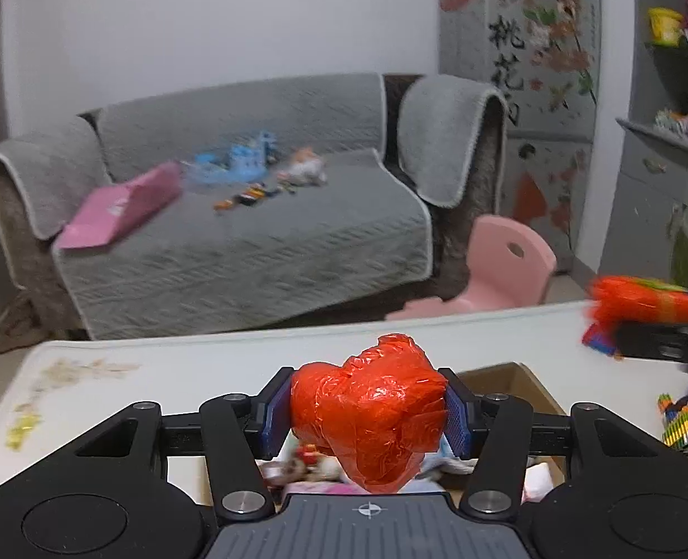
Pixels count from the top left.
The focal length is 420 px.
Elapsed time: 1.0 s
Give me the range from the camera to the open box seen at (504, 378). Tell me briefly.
Looks like 41.9 centimetres.
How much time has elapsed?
1.0 s
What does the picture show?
A black gripper holds a shiny red package above an open cardboard box on a white table, with a sofa behind it.
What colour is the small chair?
Pink
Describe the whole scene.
In a living room, a two-fingered black gripper holds a crinkled red package over an open box of assorted items on a white table. Behind the table are a small plastic chair and a covered sofa with several things lying on it. Cabinets and a panel decorated with flowers and Chinese characters stand to the right.
